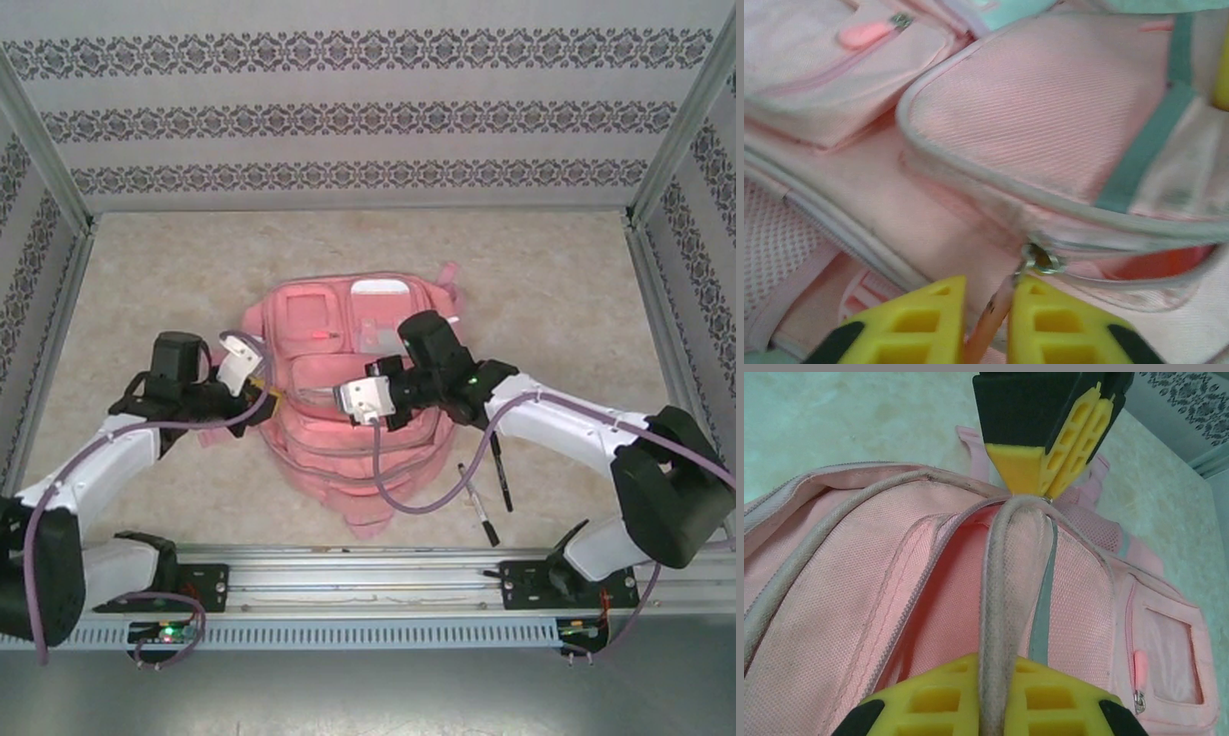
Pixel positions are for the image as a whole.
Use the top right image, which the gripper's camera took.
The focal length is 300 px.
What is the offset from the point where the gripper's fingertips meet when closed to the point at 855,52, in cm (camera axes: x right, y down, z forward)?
(-6.9, -10.6, 6.6)

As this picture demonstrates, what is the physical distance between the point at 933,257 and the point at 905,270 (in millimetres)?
11

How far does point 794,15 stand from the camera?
166 millimetres

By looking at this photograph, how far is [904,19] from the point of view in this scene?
180mm

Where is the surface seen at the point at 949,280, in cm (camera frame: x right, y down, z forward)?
(-0.9, 2.8, 8.7)

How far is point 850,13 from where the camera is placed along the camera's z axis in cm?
17.5

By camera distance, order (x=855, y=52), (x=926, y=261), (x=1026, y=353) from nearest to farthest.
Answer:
(x=1026, y=353), (x=926, y=261), (x=855, y=52)

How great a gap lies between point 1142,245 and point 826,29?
18.6 cm

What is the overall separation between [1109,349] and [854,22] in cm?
19.4

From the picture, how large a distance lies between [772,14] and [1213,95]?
222mm

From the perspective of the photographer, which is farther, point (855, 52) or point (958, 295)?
point (855, 52)

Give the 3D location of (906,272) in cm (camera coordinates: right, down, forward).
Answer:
(-2.7, 3.1, 10.5)

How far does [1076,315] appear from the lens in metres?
0.069

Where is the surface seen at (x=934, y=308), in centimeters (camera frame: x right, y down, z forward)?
(-1.1, 3.0, 7.2)

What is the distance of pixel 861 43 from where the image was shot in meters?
0.163

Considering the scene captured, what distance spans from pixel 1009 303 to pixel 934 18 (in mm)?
181

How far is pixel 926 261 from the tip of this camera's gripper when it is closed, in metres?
0.025

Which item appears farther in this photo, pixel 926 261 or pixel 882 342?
pixel 926 261

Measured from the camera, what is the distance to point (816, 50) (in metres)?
0.155

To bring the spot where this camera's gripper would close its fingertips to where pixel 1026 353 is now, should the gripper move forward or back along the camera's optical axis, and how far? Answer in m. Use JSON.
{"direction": "back", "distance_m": 0.038}

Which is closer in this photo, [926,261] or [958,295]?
[958,295]

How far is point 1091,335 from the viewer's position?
6.1cm

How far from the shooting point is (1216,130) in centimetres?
10.7

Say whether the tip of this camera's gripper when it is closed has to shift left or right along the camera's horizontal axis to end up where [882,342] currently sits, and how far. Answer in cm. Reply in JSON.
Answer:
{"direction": "left", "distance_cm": 2.1}

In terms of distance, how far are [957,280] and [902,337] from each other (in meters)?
0.028

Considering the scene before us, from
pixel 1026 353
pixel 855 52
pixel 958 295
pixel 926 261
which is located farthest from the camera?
pixel 855 52

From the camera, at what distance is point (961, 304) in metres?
0.074
